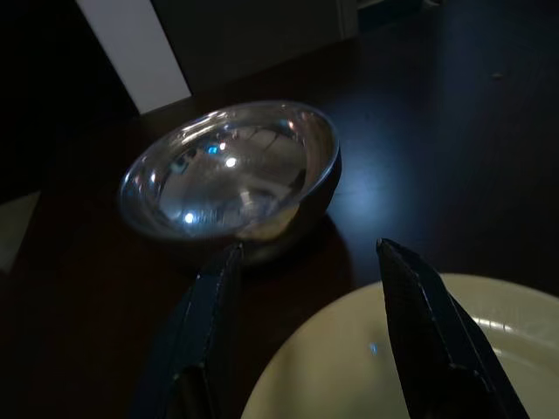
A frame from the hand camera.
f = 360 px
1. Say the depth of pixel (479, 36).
45.9 cm or so.
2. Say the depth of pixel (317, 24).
93.3 cm or so.
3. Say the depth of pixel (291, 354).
18.8 cm or so.
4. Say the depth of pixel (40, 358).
24.2 cm or so.
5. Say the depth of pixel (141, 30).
82.5 cm or so.
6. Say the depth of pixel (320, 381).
18.0 cm or so.
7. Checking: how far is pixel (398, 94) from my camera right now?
It's roughly 39.5 cm from the lens.
